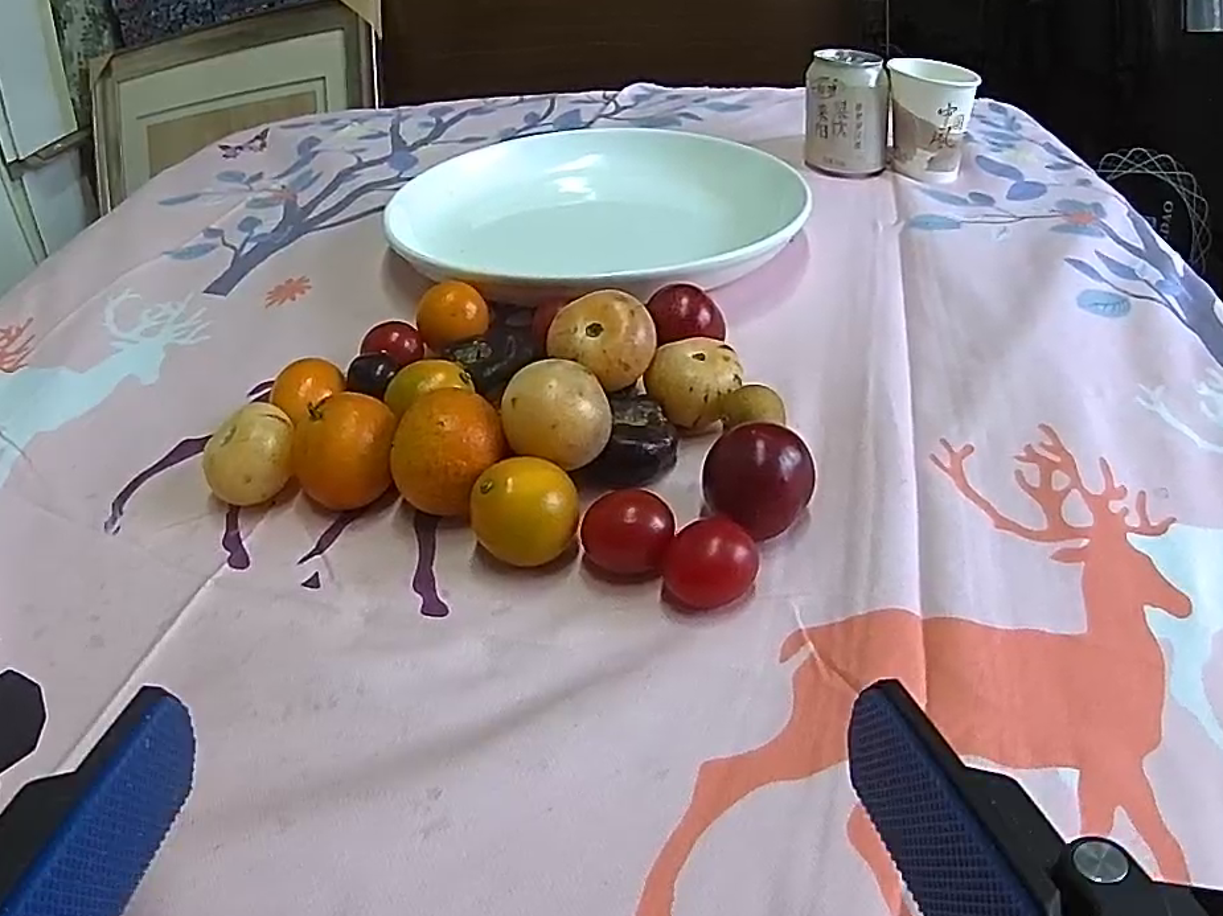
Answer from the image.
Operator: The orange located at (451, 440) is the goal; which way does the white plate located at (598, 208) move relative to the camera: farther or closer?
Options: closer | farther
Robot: closer
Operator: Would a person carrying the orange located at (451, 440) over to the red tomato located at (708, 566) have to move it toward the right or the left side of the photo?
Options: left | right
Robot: right
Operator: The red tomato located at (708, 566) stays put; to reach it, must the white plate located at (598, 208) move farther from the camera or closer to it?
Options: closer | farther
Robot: closer
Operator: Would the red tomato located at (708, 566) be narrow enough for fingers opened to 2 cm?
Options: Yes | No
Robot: No
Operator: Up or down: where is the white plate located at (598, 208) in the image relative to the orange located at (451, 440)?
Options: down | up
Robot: up
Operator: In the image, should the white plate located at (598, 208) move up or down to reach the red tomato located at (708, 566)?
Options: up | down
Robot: down
